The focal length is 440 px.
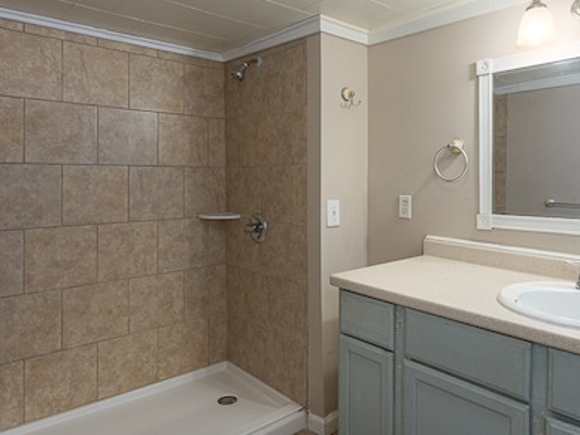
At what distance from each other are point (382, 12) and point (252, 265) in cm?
162

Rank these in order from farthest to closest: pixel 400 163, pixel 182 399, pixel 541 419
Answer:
pixel 182 399 → pixel 400 163 → pixel 541 419

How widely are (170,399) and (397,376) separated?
1.62 m

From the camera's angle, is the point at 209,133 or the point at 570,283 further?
the point at 209,133

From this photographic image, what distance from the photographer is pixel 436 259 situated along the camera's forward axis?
2.01 meters

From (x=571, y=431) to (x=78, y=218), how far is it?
2.37 metres

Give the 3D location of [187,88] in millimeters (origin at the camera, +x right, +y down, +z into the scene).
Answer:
(-619, -808, 2776)

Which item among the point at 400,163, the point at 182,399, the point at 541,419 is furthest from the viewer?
the point at 182,399

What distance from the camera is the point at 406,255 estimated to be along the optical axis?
2.23 metres

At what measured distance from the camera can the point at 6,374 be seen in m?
2.37

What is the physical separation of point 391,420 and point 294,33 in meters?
1.87

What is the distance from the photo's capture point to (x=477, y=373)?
4.28 ft

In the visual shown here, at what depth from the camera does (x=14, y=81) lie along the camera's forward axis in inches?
89.5

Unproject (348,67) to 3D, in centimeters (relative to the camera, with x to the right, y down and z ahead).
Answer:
(32, -81, 228)

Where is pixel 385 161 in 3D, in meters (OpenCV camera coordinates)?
(0.52, -0.30, 2.30)

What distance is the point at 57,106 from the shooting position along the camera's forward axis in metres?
2.39

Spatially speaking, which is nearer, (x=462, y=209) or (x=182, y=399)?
(x=462, y=209)

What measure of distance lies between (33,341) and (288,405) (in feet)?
4.33

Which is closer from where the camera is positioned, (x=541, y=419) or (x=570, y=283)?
(x=541, y=419)

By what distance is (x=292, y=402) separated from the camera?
249 centimetres

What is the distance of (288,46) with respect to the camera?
7.72ft

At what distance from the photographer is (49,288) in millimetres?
2448

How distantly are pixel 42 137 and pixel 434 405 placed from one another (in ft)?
7.19
